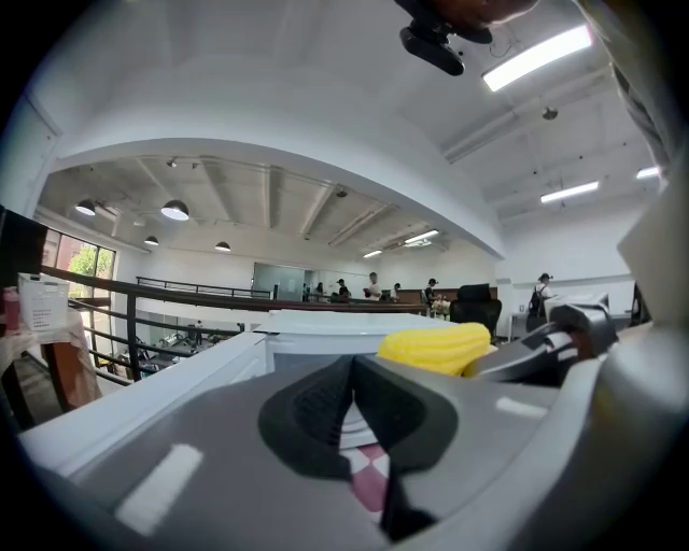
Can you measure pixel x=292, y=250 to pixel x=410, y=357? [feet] 17.2 feet
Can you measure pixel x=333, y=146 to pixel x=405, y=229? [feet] 12.3 feet
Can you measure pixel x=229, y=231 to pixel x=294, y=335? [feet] 18.1 feet
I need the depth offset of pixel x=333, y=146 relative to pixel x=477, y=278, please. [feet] -8.1 feet
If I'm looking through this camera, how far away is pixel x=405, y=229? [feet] 14.8 feet
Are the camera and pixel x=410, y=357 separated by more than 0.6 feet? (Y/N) N
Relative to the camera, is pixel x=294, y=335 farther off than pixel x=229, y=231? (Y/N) N
